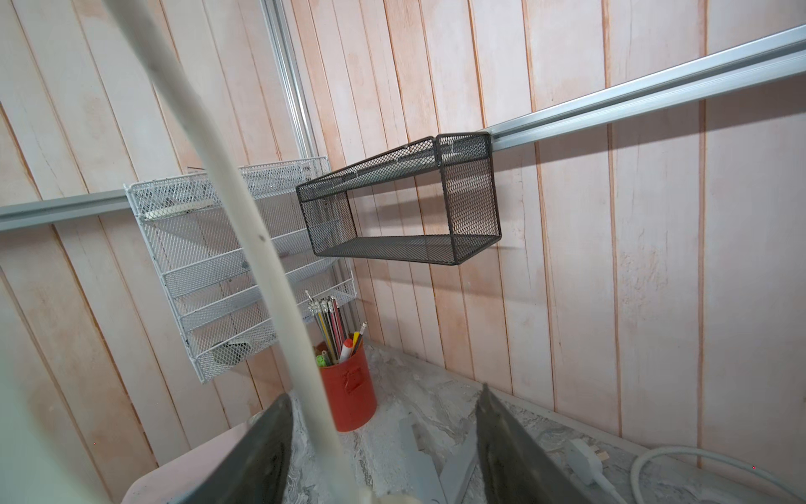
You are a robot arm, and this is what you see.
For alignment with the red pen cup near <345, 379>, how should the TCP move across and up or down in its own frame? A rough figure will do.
Move the gripper 7 centimeters left and 29 centimeters down.

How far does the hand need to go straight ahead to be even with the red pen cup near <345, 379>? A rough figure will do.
25 centimeters along the approach axis.

